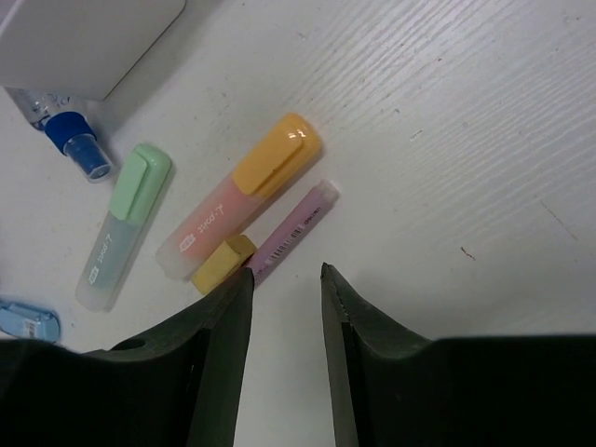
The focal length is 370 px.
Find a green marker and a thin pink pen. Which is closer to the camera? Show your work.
Green marker: at (145, 168), depth ≈ 20.2 cm
Thin pink pen: at (318, 202), depth ≈ 17.7 cm
Compare the depths: 17.7 < 20.2
Closer to the camera: thin pink pen
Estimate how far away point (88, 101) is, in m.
0.23
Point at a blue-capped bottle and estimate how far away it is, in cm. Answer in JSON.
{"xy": [50, 114], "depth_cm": 21.1}
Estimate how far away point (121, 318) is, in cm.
24.6
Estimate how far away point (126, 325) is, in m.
0.24
